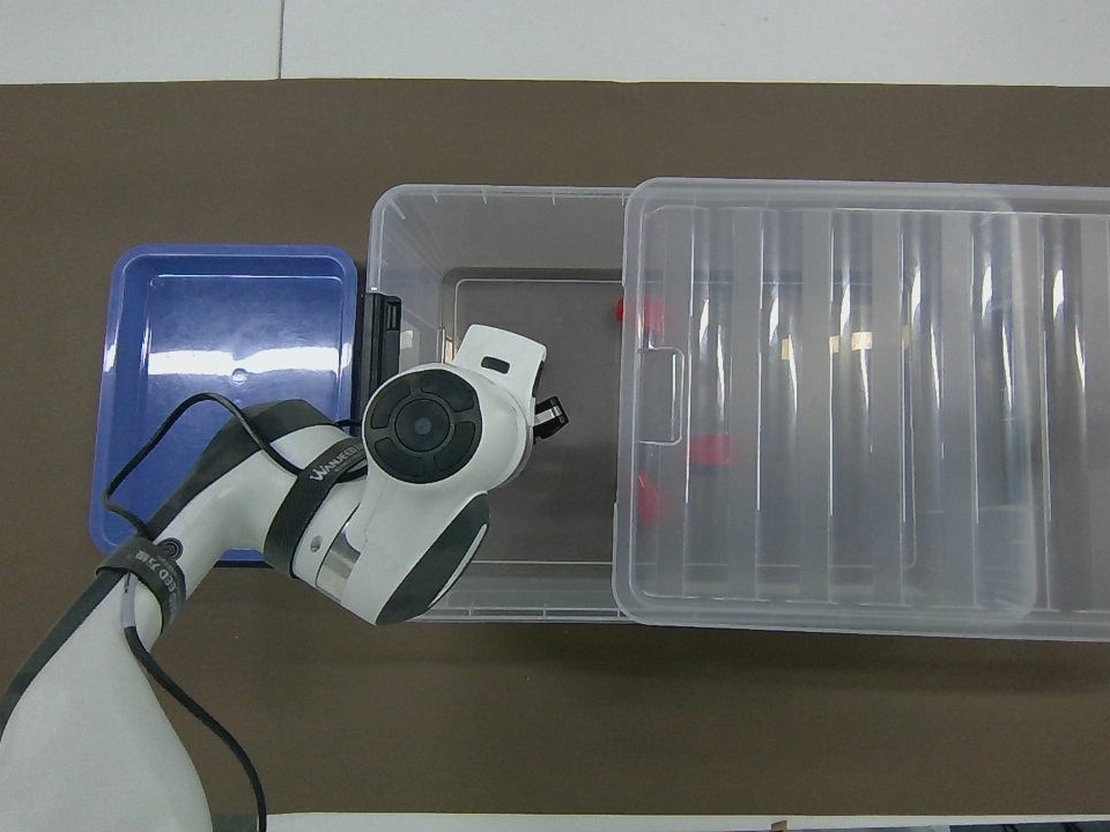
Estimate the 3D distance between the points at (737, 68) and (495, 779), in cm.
82.0
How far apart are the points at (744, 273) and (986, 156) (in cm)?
39.3
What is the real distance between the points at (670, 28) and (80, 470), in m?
0.82
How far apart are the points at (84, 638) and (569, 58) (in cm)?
76.0
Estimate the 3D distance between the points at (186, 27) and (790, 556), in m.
0.89
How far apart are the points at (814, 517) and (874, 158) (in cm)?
45.0
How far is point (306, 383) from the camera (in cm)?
85.3
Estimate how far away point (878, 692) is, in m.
0.82
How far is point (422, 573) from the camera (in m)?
0.50
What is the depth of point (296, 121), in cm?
89.1
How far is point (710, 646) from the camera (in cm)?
83.3
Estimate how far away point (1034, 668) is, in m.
0.82
